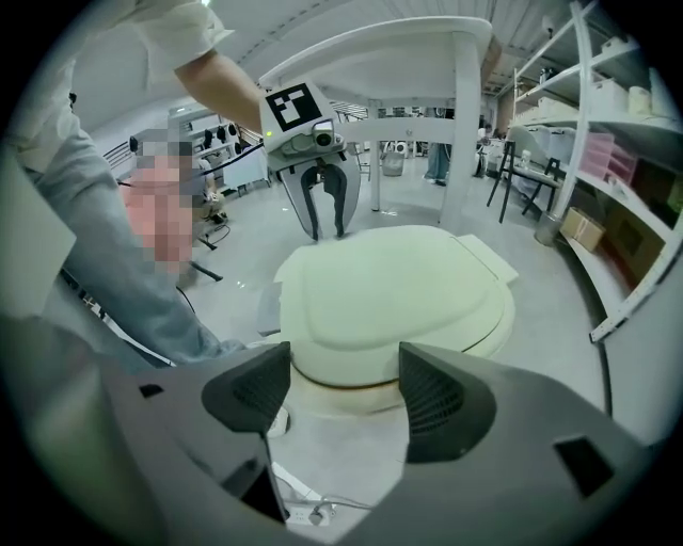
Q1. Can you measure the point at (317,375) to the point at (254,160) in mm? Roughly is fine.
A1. 2989 mm.

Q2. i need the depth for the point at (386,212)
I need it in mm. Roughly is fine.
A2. 1215 mm.

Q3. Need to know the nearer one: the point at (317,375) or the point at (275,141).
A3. The point at (317,375).

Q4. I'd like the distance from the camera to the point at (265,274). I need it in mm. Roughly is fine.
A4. 828 mm.

